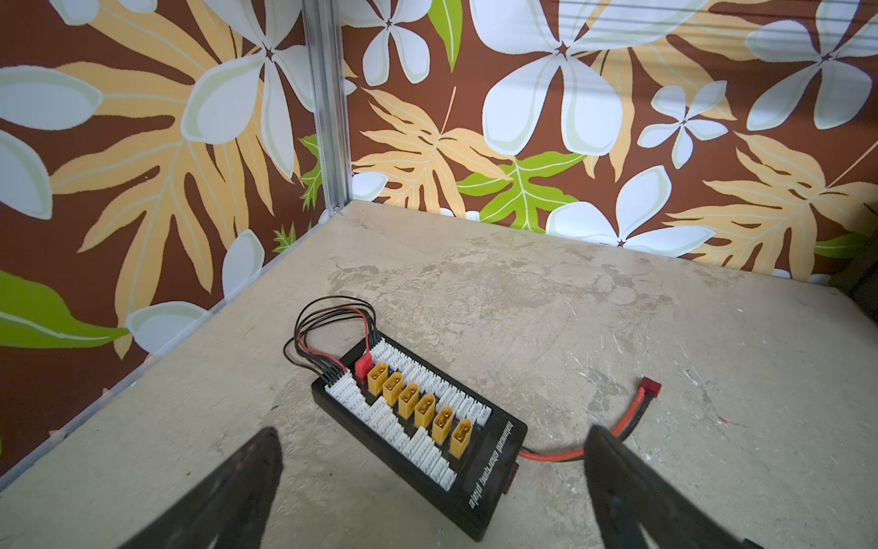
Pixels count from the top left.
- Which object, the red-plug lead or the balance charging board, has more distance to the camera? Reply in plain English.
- That's the red-plug lead.
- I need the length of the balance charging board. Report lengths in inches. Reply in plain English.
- It's about 5.4 inches long.
